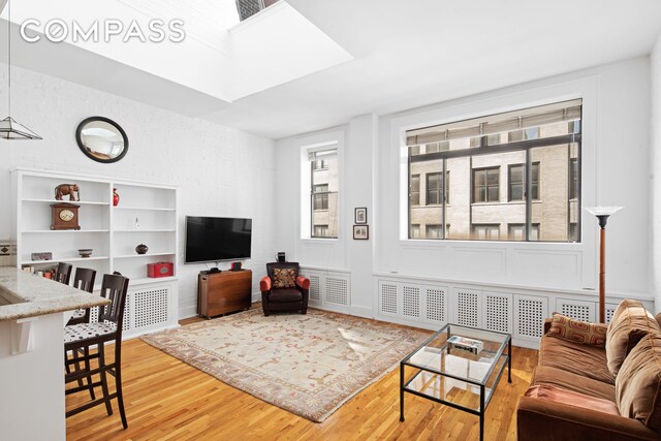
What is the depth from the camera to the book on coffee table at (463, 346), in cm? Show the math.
Opposite edges: (447, 339), (483, 348)
Physical size across the line of sight ≈ 31.0 cm
Size in the image = √((483 − 447)² + (348 − 339)²) = 37 px
Focal length ≈ 340 px
Distance = focal length × physical size / size in the image = 340 × 31.0 / 37 = 284.9 cm
